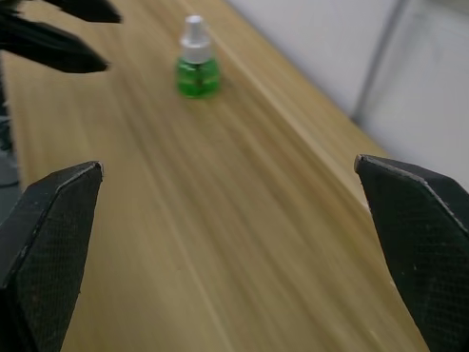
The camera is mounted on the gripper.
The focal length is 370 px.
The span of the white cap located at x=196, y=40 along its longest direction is 4.9 centimeters.
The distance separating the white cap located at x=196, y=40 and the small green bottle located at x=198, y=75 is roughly 3.8 centimeters.
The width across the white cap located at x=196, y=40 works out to 3.0 centimeters.
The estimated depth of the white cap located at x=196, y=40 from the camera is 38.7 centimeters.
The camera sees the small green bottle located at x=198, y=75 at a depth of 40.4 centimeters.
